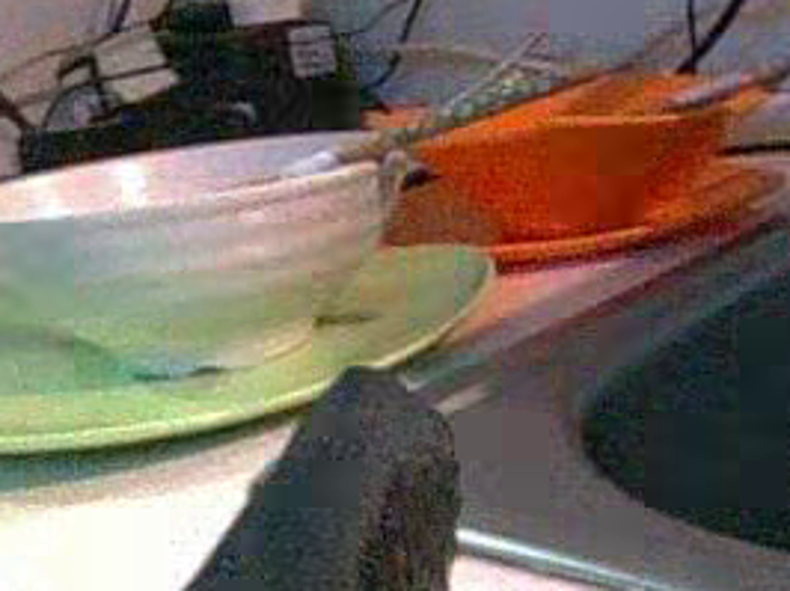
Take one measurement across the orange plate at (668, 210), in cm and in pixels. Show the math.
True span ≈ 13.4 cm
Edges: (513, 266), (772, 173)
Apparent span = √((772 − 513)² + (266 − 173)²) = 275 px
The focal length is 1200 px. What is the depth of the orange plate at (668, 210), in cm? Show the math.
Depth = focal length × true span / apparent span = 1200 × 13.4 / 275 = 58.5 cm
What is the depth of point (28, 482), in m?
0.359
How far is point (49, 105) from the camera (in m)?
0.946
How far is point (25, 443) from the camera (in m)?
0.356
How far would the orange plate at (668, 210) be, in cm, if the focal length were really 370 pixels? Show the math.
Depth = focal length × true span / apparent span = 370 × 13.4 / 275 = 18.0 cm
